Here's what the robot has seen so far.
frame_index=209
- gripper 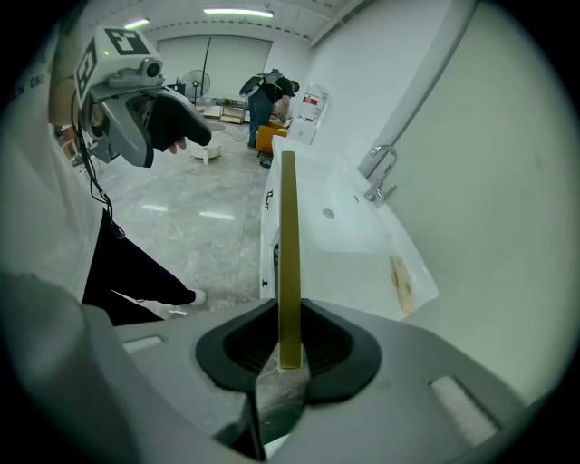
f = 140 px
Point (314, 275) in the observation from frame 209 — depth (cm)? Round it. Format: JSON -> {"answer_cm": 28}
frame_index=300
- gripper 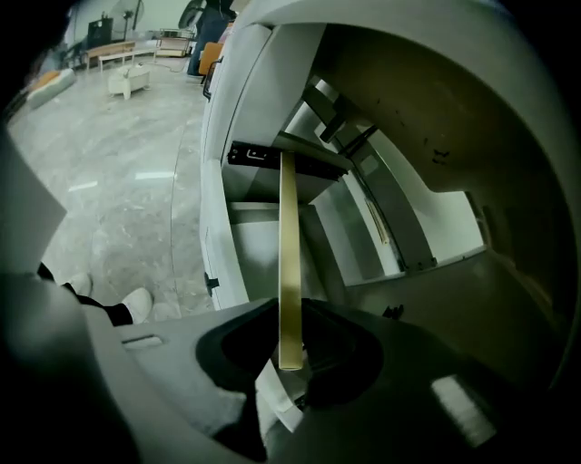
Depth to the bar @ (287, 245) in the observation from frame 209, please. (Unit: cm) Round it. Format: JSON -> {"answer_cm": 11}
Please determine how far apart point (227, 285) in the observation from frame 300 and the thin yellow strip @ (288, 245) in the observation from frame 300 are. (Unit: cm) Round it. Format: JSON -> {"answer_cm": 6}
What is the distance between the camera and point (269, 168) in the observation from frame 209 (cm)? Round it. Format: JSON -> {"answer_cm": 207}
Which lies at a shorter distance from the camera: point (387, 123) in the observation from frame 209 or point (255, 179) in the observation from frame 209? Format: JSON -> {"answer": "point (387, 123) in the observation from frame 209"}
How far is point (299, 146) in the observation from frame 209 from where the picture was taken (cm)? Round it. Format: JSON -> {"answer_cm": 79}
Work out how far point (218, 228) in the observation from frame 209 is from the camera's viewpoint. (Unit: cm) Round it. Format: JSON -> {"answer_cm": 114}
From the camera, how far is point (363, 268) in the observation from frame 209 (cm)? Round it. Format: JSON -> {"answer_cm": 35}
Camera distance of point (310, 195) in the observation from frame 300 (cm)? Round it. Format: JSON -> {"answer_cm": 31}
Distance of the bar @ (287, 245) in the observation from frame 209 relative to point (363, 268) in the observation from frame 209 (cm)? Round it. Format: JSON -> {"answer_cm": 33}
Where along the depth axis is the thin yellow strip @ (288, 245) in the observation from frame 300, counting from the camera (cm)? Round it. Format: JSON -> {"answer_cm": 11}
